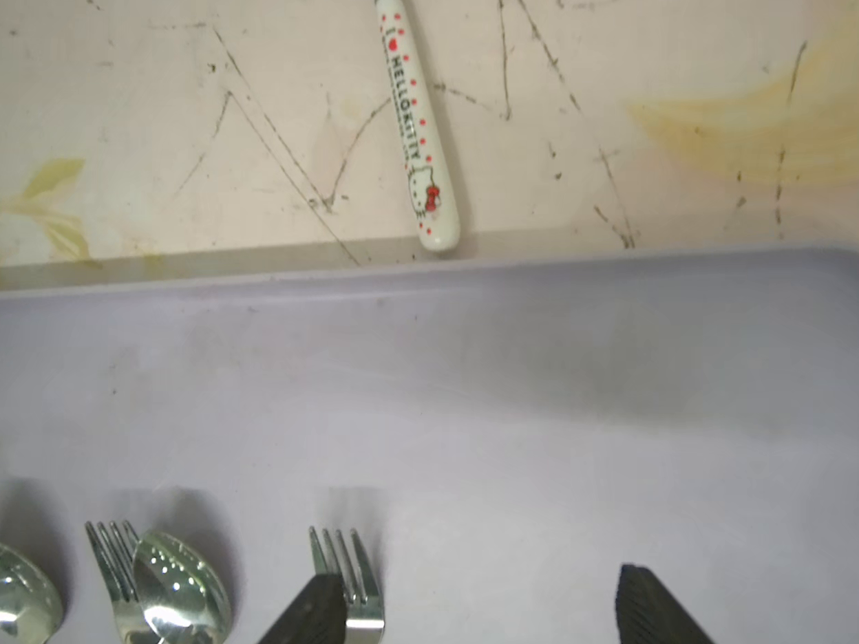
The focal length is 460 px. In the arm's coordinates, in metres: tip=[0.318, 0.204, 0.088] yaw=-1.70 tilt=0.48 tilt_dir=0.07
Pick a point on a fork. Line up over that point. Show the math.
Fork: pixel (365, 623)
Going straight down, the gripper lands at: (499, 485)
Gap right in the picture ≈ -0.050 m
Gap up in the picture ≈ -0.051 m
Picture right, in the arm's axes = (cos(yaw), sin(yaw)) = (cos(-1.70), sin(-1.70)) = (-0.129, -0.992)
Picture up, in the arm's axes = (-sin(yaw), cos(yaw)) = (0.992, -0.129)
Move = gap right × picture right + gap up × picture up = -0.050 × (-0.129, -0.992) + (-0.051) × (0.992, -0.129) = (-0.044, 0.056) m
New position = tip + move = (0.318, 0.204) + (-0.044, 0.056) = (0.274, 0.260) m
Distance to move = √((-0.044)² + 0.056²) = 0.071 m
Already lined up (within 0.02 m)? 0.071 ≥ 0.02, so no
